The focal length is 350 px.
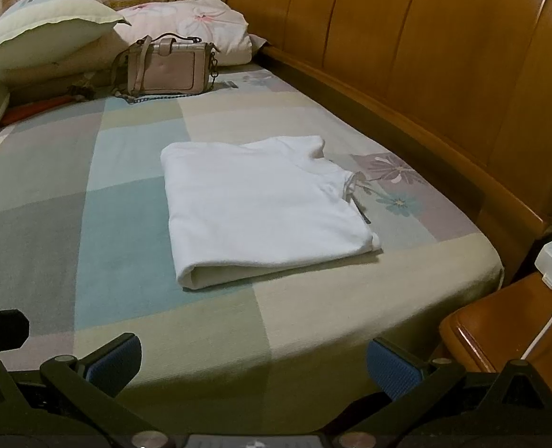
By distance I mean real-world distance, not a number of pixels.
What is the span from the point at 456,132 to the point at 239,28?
74.9 cm

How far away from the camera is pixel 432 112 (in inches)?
19.24

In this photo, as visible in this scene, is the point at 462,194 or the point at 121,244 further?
the point at 462,194

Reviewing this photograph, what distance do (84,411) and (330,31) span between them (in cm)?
85.0

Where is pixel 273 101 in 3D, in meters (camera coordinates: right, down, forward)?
(-0.003, -0.279, 0.763)

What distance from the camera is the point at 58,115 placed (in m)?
0.69

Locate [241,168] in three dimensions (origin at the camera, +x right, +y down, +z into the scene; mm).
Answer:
(-42, -68, 426)

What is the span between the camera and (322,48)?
30.50 inches

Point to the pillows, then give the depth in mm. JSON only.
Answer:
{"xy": [45, 30], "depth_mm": 593}

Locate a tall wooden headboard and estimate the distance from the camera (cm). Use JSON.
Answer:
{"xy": [432, 50], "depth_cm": 47.1}

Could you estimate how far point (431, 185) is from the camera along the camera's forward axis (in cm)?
49.5

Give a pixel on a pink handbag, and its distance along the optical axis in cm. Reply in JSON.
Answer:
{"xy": [168, 66], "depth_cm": 75.9}

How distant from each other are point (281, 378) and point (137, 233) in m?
0.22

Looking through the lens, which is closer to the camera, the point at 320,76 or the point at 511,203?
the point at 511,203

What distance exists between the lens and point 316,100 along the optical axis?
31.95 inches

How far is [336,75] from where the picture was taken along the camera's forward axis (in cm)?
72.2

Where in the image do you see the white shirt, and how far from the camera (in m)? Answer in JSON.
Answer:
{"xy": [262, 206], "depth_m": 0.374}

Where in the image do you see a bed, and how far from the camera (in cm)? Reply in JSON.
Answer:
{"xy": [30, 234], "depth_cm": 35.8}

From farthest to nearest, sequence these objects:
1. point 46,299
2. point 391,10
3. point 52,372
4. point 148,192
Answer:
1. point 391,10
2. point 148,192
3. point 46,299
4. point 52,372

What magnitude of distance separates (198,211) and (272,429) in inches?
9.25

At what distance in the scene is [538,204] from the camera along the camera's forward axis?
1.077 feet

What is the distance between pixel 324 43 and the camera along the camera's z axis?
75.9cm

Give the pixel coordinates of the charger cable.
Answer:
(548, 324)
